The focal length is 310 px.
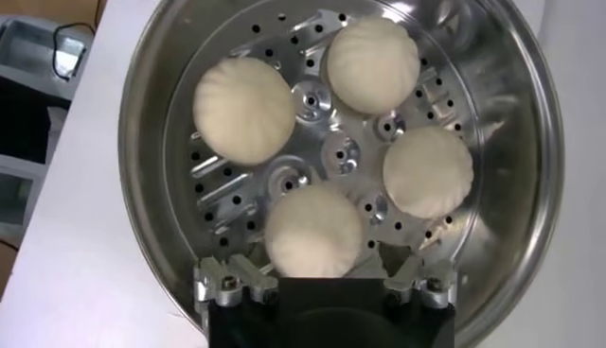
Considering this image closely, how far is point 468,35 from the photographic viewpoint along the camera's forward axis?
0.848ft

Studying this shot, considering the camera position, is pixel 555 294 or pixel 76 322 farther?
pixel 555 294

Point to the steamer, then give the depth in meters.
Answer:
(530,179), 0.237 meters

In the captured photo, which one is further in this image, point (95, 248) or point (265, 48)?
point (95, 248)

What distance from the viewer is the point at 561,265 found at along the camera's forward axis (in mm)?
480

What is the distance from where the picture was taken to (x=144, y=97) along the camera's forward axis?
17.7 centimetres

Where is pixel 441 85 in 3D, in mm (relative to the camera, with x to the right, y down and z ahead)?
(124, -85, 288)

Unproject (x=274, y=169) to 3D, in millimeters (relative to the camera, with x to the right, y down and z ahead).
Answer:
(-26, -6, 250)

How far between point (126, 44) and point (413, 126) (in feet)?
1.146

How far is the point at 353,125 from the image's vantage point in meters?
0.269

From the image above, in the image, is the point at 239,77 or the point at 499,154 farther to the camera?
the point at 499,154

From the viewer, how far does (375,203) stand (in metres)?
0.268

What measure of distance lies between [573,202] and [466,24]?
1.335ft

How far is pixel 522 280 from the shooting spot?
0.213 m

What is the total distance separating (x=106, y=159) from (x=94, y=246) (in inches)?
4.00

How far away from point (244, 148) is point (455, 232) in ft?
0.658

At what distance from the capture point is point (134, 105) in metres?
0.172

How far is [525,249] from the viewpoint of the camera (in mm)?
222
